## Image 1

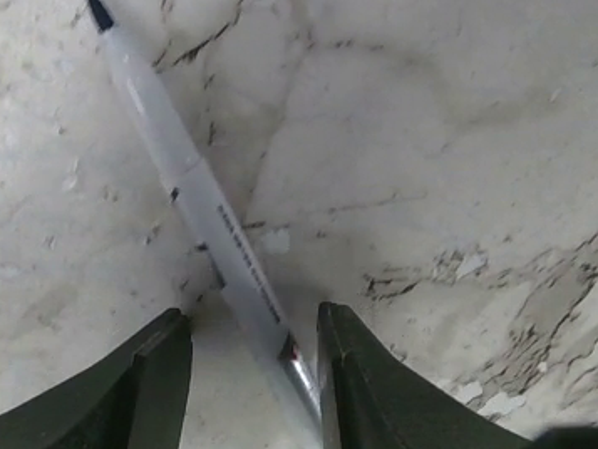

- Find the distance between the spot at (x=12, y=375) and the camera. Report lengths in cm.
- Roughly 15.0 cm.
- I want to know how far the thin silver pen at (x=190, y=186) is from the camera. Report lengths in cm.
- Roughly 13.6 cm.
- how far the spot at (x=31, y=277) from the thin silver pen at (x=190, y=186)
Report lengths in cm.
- Roughly 4.0 cm.
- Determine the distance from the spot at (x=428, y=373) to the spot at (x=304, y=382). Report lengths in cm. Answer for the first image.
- Roughly 3.1 cm.
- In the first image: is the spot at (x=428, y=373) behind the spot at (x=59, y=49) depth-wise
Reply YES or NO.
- YES.
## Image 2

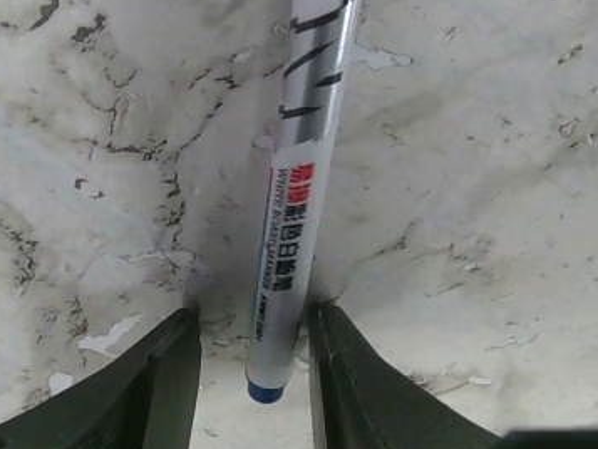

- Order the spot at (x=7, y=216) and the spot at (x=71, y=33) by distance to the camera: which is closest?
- The spot at (x=71, y=33).
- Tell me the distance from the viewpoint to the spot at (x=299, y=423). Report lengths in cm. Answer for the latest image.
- Roughly 17.5 cm.
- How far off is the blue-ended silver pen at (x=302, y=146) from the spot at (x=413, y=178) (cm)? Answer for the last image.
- Roughly 2.5 cm.
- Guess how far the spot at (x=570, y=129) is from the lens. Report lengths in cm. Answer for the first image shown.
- Roughly 14.3 cm.
